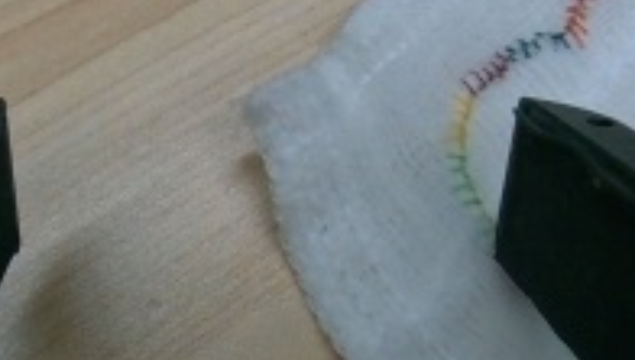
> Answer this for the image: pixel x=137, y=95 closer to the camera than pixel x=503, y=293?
no
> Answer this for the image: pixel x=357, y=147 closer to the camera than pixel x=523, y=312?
no
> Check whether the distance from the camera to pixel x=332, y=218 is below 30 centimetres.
yes
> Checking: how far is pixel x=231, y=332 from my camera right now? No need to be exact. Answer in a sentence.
It's roughly 10 centimetres from the lens.
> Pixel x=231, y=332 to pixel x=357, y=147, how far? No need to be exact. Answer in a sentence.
That's roughly 4 centimetres.
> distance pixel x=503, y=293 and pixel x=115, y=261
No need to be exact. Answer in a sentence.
The distance is about 6 centimetres.
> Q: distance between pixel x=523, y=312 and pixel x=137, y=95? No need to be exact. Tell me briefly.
approx 7 centimetres
